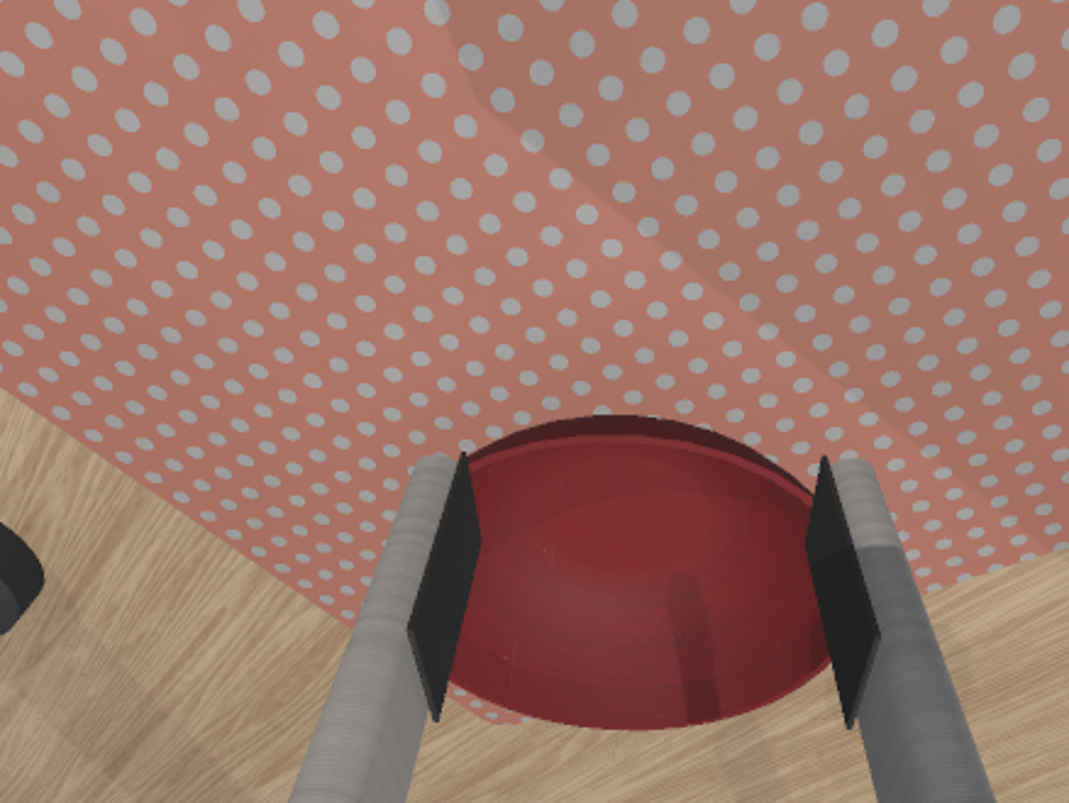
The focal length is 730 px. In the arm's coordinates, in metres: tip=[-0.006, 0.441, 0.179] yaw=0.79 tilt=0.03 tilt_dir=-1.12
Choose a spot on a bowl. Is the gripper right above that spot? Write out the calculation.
Bowl: at (638, 577)
Going straight down, the gripper lands at: (648, 223)
Gap right in the picture ≈ -0.002 m
Gap up in the picture ≈ -0.167 m
Picture right, in the arm's axes = (cos(yaw), sin(yaw)) = (cos(0.79), sin(0.79)) = (0.704, 0.710)
Picture up, in the arm's axes = (-sin(yaw), cos(yaw)) = (-0.710, 0.704)
Move = gap right × picture right + gap up × picture up = -0.002 × (0.704, 0.710) + (-0.167) × (-0.710, 0.704) = (0.117, -0.119) m
Goal = tip + move = (-0.006, 0.441) + (0.117, -0.119) = (0.111, 0.322) m
Distance to move = √(0.117² + (-0.119)²) = 0.167 m
Lined up (within 0.02 m)? 0.167 ≥ 0.02, so no
